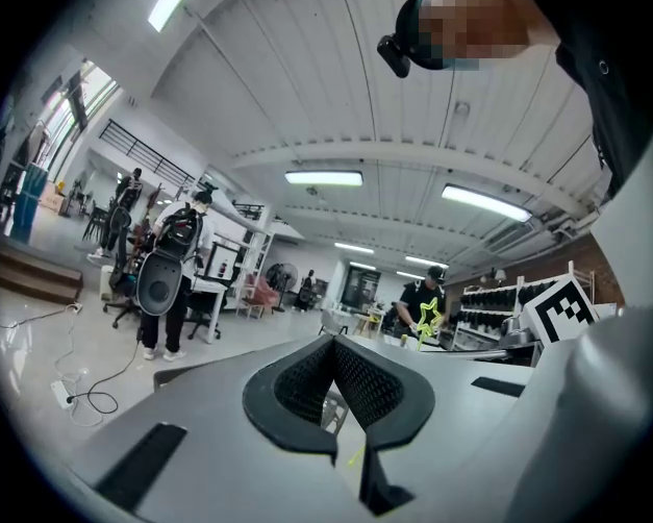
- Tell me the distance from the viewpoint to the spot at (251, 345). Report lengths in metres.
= 1.91
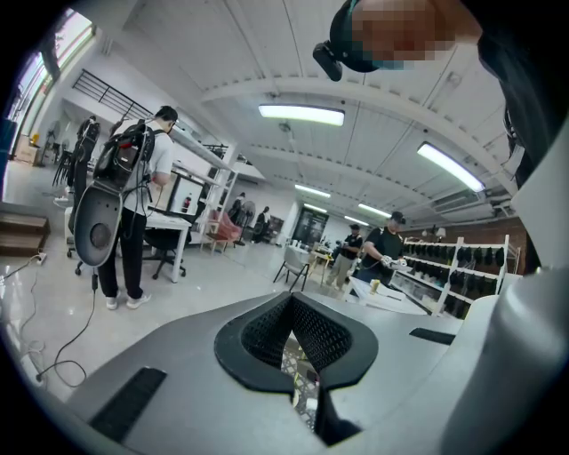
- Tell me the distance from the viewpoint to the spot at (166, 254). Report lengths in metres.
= 1.43
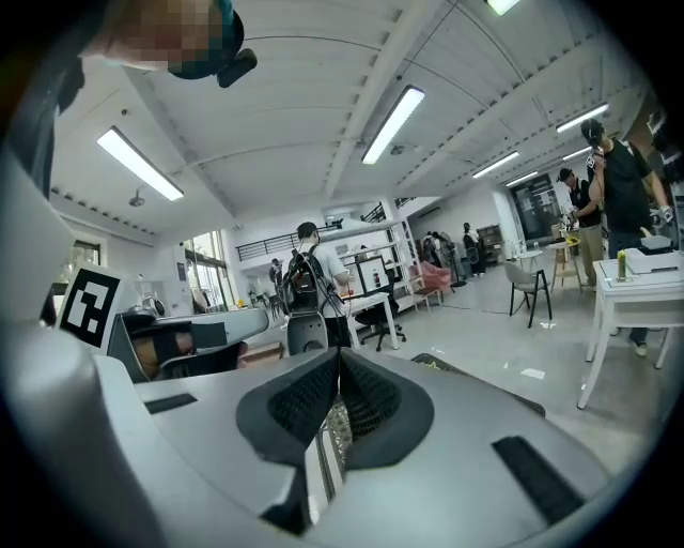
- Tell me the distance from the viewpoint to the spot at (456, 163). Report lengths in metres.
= 2.72
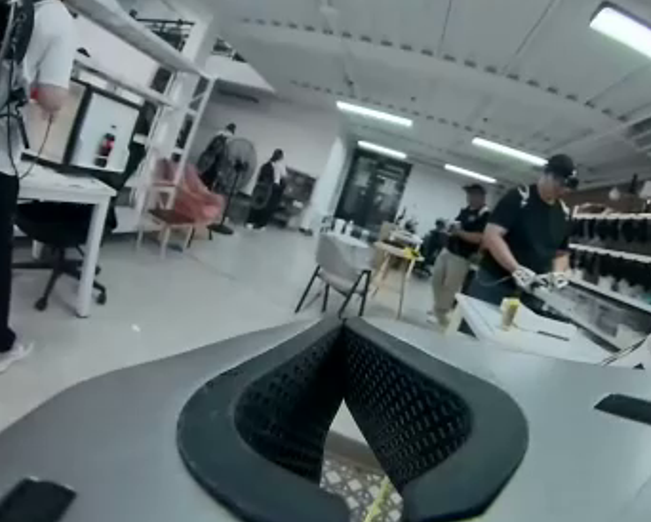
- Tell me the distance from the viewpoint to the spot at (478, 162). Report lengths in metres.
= 4.45
